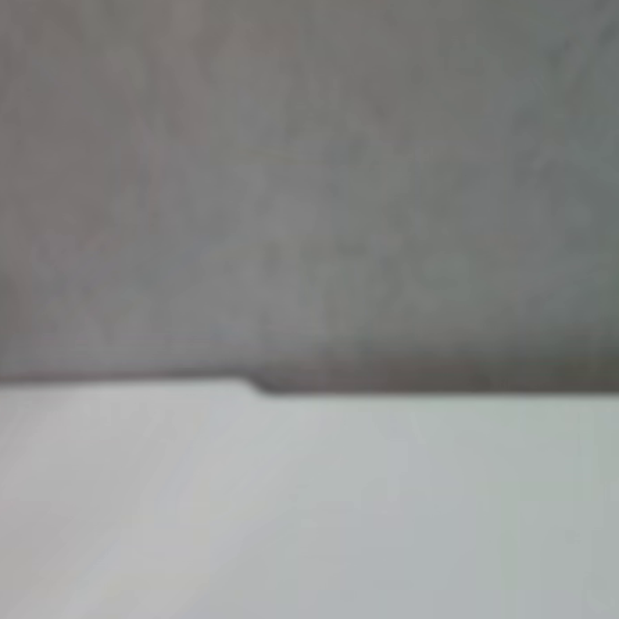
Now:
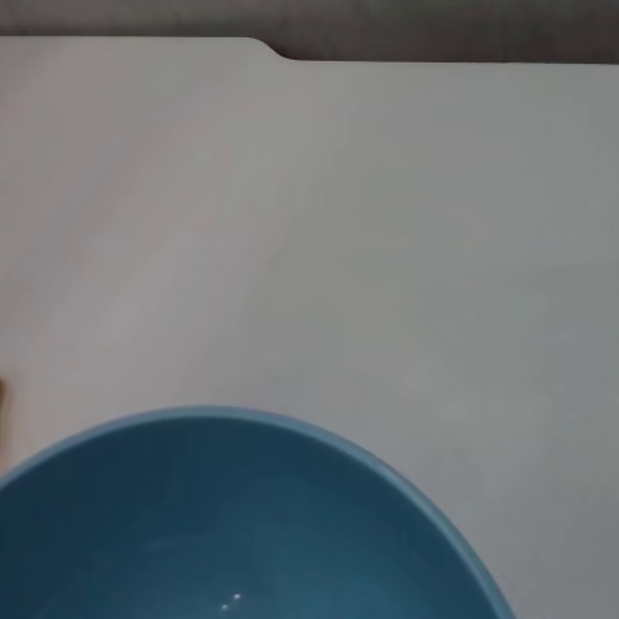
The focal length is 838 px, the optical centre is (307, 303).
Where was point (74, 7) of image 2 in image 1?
[87, 363]
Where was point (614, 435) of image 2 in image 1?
out of view
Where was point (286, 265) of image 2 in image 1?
[255, 579]
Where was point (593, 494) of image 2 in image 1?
out of view
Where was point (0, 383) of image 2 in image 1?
out of view
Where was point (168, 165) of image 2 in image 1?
[155, 492]
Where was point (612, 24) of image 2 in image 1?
[539, 376]
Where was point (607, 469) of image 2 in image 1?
out of view
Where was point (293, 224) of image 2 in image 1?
[264, 541]
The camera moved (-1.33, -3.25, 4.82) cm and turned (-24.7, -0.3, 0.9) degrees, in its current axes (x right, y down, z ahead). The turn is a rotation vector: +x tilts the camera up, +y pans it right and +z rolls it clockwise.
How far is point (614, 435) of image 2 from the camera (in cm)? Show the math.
Match in image 1: out of view, so can't triangulate
Depth by eye ~ 27.3 cm
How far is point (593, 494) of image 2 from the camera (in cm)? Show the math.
Match in image 1: out of view, so can't triangulate
Depth by eye ~ 26.2 cm
